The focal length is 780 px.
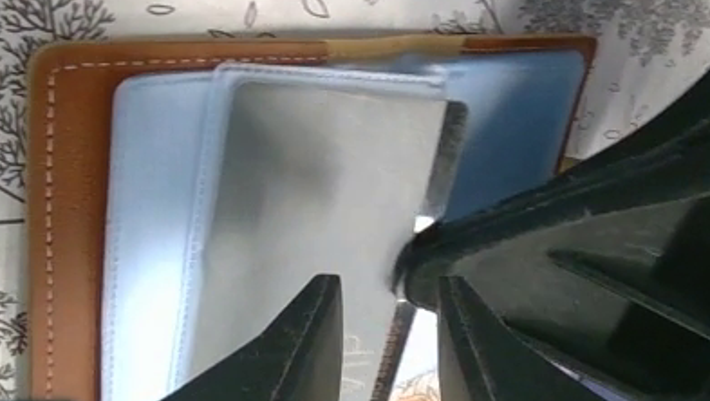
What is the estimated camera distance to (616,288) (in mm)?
182

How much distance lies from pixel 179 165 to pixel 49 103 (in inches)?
1.05

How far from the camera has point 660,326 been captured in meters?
0.191

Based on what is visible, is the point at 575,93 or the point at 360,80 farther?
the point at 575,93

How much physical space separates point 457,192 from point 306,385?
0.400ft

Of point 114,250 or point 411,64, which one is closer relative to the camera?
point 114,250

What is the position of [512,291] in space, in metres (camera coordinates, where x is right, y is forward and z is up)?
(0.038, 0.184, -0.022)

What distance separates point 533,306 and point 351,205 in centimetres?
5.3

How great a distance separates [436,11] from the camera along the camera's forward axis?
0.181 meters

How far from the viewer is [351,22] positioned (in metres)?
0.166

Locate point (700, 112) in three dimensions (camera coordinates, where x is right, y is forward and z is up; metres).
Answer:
(0.085, 0.186, 0.022)

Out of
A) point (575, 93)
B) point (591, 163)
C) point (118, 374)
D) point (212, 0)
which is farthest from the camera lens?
point (575, 93)

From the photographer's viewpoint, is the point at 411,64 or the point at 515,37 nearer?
the point at 411,64

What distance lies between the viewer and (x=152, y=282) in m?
0.159

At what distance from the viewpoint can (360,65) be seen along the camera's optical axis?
6.68 inches

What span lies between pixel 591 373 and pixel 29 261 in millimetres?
131

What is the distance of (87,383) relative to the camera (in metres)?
0.162

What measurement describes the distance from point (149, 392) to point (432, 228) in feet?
0.239

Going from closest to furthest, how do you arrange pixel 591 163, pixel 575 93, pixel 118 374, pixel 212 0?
pixel 212 0, pixel 118 374, pixel 591 163, pixel 575 93

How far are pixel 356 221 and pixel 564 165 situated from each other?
0.106 m

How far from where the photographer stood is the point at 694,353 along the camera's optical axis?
0.188 meters

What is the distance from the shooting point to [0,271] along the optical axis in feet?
0.469

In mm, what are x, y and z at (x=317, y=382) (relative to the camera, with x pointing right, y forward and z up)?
(-5, 108, -25)
